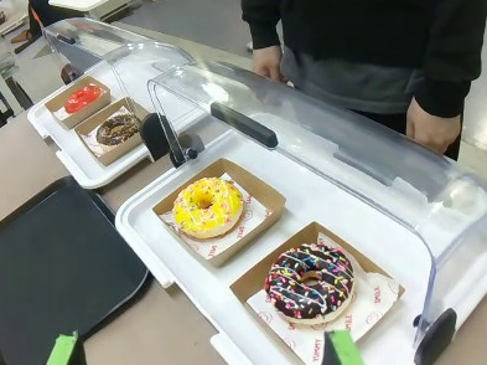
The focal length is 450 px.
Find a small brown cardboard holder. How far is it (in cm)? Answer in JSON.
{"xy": [269, 201], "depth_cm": 56.8}
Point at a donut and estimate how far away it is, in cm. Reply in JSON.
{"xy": [307, 287], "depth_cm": 43.5}
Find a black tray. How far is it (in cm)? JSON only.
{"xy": [52, 270], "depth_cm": 65.6}
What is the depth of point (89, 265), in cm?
63.3
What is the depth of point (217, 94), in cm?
48.7
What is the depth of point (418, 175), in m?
0.320
